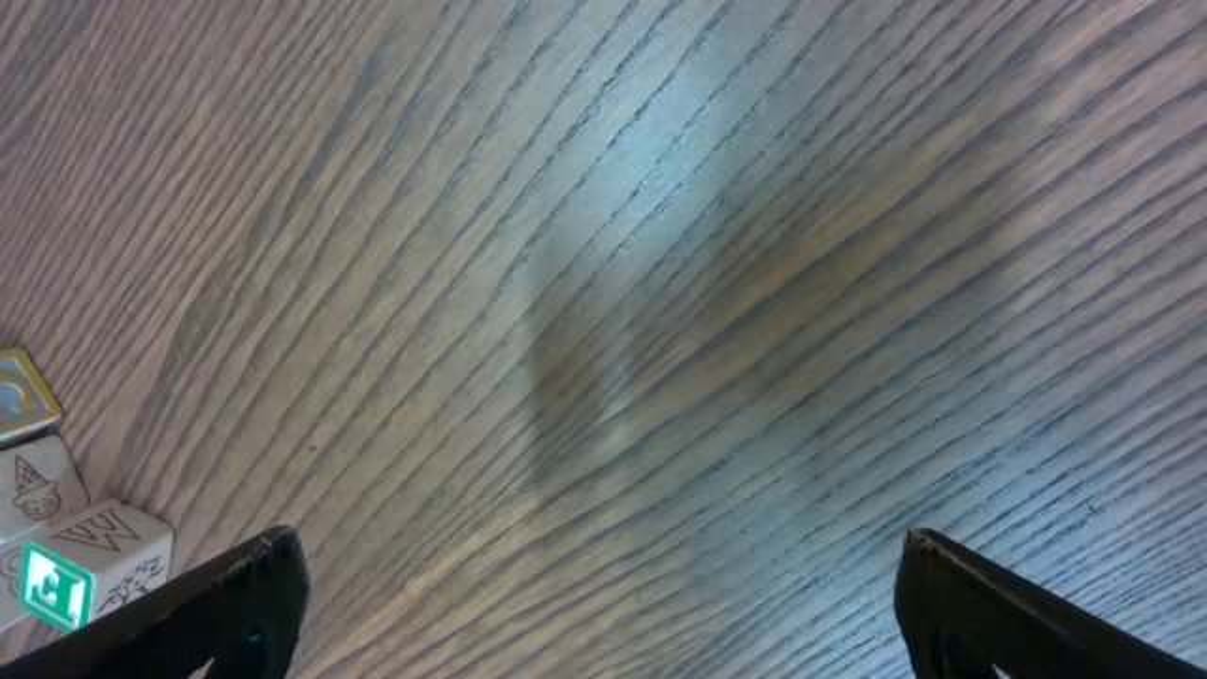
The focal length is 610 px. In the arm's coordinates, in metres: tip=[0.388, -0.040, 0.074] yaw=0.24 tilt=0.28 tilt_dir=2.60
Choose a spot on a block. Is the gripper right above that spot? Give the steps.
Block: at (95, 559)
Going straight down, the gripper lands at: (659, 393)
Gap right in the image: about -0.191 m
Gap up in the image: about -0.069 m
Image right, in the arm's axes = (cos(yaw), sin(yaw)) = (cos(0.24), sin(0.24)) = (0.971, 0.238)
Image up, in the arm's axes = (-sin(yaw), cos(yaw)) = (-0.238, 0.971)
Move = gap right * image right + gap up * image up = -0.191 * (0.971, 0.238) + (-0.069) * (-0.238, 0.971) = (-0.169, -0.112) m
Target = tip + move = (0.388, -0.040) + (-0.169, -0.112) = (0.219, -0.152) m
Length of the move = sqrt((-0.169)^2 + (-0.112)^2) = 0.203 m
Lined up (within 0.02 m)? 0.203 >= 0.02, so no
